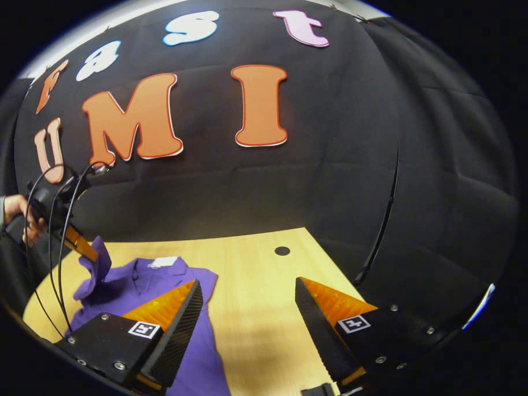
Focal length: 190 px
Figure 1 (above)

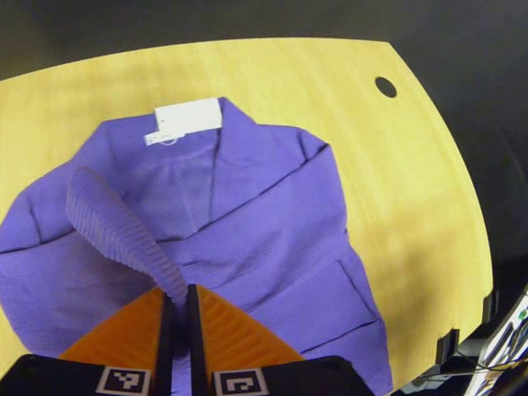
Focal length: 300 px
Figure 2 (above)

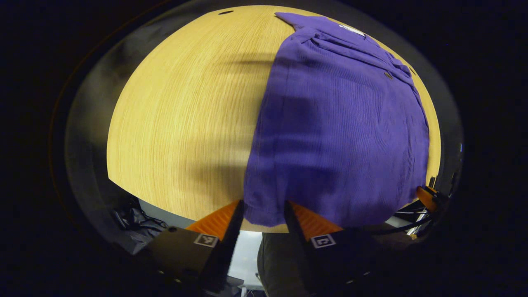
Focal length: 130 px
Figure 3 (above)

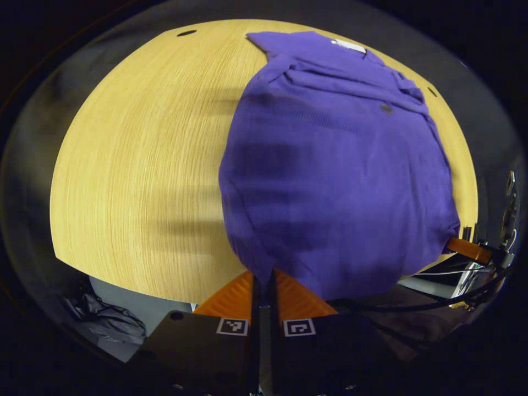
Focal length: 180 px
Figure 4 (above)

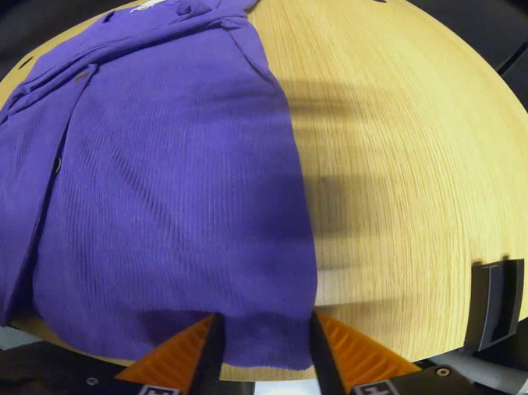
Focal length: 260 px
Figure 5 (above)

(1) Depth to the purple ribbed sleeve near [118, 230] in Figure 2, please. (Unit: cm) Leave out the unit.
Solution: 15
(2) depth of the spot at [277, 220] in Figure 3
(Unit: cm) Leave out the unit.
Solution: 14
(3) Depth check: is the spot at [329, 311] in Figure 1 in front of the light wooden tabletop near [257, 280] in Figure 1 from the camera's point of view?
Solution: Yes
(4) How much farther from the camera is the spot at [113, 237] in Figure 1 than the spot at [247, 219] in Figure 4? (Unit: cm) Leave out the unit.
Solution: 44
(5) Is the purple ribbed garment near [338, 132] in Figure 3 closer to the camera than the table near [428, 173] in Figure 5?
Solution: Yes
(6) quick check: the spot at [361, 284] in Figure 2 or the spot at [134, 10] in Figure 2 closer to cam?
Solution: spot at [134, 10] in Figure 2
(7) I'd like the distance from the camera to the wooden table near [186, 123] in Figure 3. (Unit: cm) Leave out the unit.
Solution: 14
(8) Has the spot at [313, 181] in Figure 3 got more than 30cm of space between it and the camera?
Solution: No
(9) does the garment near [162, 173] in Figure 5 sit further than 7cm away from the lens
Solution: Yes
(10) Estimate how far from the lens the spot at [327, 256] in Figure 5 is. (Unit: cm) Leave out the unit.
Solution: 14
